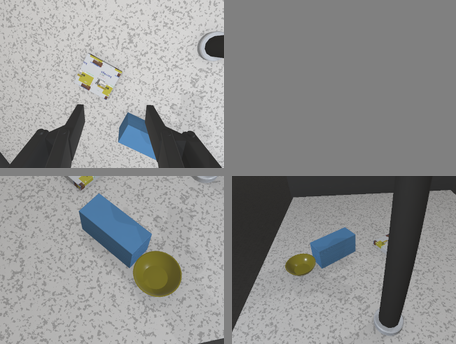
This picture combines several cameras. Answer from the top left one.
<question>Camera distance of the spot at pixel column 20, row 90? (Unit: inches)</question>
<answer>22.5 in</answer>
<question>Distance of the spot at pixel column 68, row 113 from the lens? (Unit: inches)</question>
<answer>22.7 in</answer>
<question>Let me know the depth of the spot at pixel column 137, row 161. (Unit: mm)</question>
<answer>601 mm</answer>
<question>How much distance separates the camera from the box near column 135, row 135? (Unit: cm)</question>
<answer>46.8 cm</answer>
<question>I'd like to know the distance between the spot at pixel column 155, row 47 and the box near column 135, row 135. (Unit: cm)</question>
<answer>29.8 cm</answer>
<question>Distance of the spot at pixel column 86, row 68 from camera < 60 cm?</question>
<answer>yes</answer>
